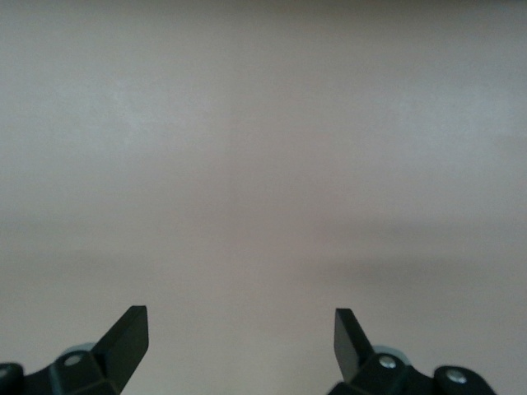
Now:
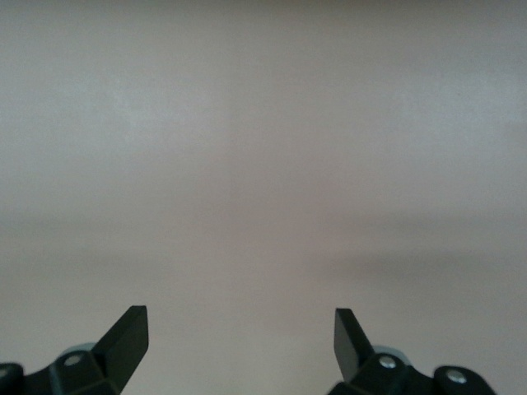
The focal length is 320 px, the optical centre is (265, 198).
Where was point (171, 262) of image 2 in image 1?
[168, 265]
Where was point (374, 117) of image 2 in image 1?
[371, 126]
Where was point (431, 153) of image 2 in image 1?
[426, 162]
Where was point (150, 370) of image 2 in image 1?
[144, 373]
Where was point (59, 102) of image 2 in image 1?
[59, 102]
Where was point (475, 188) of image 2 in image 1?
[467, 197]
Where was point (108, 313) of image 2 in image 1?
[103, 315]
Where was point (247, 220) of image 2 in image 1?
[245, 225]
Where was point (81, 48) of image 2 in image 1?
[83, 49]
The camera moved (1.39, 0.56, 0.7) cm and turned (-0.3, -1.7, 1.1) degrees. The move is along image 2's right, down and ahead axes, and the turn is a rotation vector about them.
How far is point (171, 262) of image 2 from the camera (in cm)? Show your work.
Match in image 1: (168, 265)
Lens distortion: small
Without the rotation = (168, 265) rotated by (0.3, 1.7, -1.1) degrees = (180, 264)
Parallax in x = 180 − 171 = 9 px, too small to triangulate
Estimated depth ≈ 58.3 cm
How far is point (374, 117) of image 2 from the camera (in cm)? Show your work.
Match in image 1: (371, 126)
Lens distortion: small
Without the rotation = (371, 126) rotated by (0.3, 1.7, -1.1) degrees = (380, 121)
Parallax in x = 380 − 374 = 6 px, too small to triangulate
Estimated depth ≈ 53.3 cm
